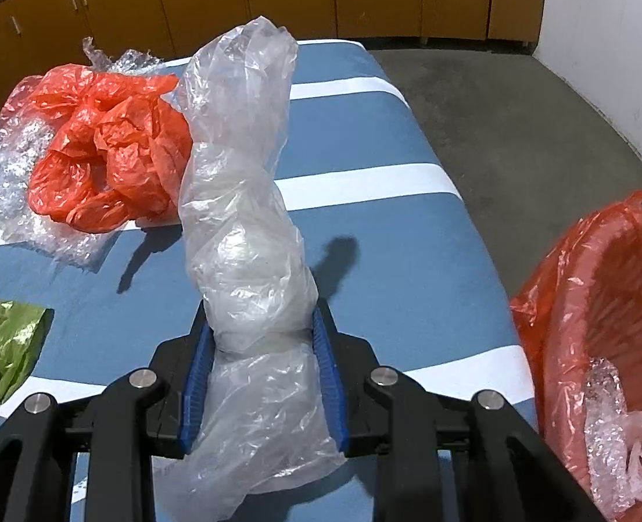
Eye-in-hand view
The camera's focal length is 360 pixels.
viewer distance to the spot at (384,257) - 7.2 inches.
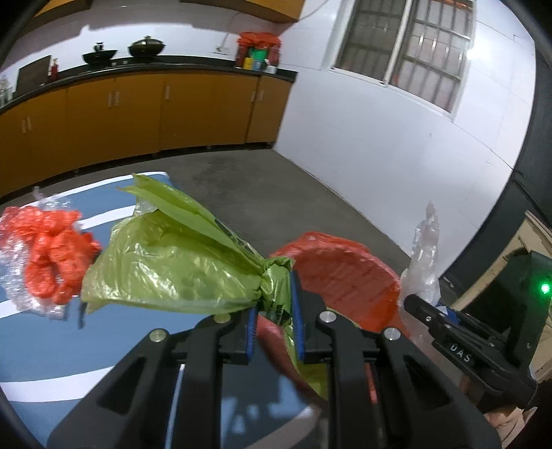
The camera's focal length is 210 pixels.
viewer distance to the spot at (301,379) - 7.1 inches.
